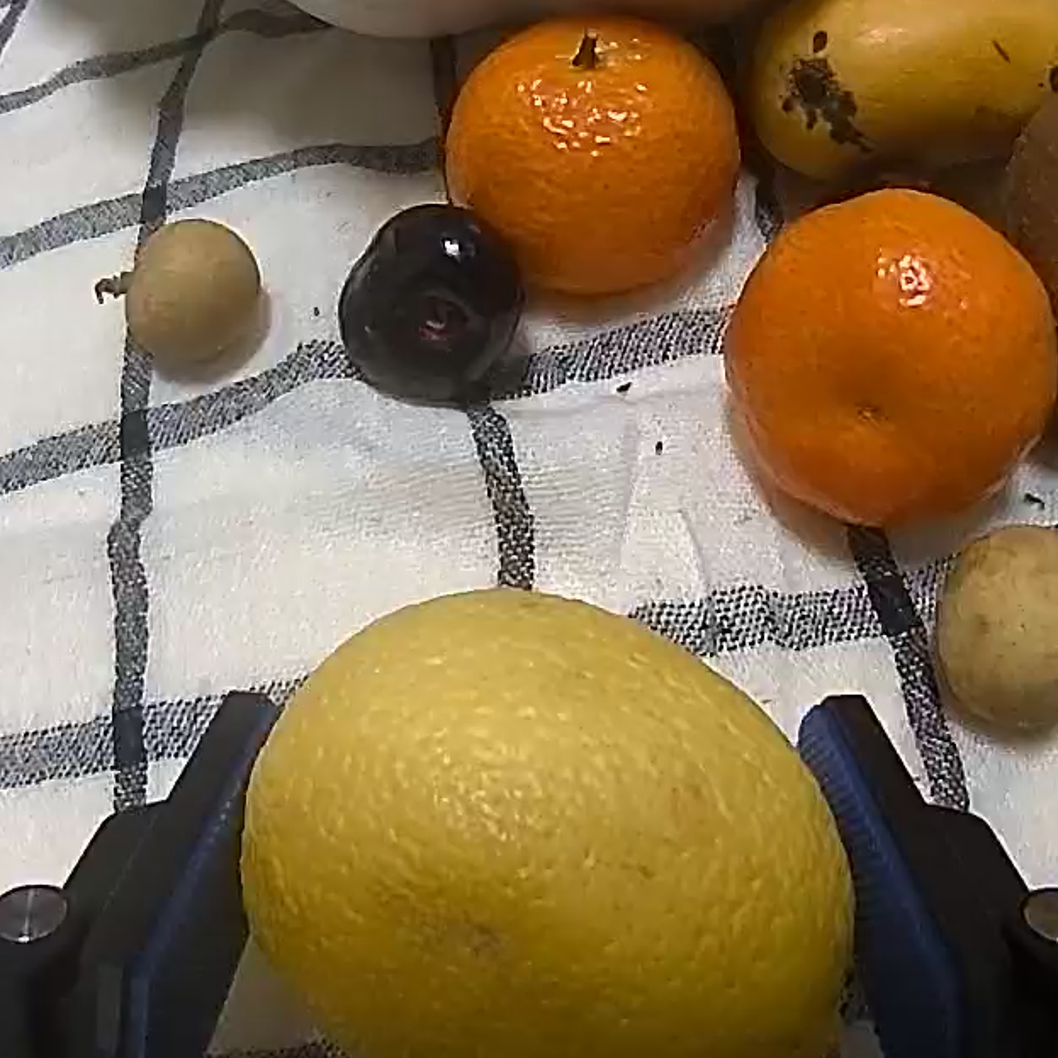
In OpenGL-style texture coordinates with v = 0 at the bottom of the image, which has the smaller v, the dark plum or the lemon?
the lemon
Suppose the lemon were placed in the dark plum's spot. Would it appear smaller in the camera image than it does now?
yes
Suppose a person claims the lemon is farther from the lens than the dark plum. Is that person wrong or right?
wrong
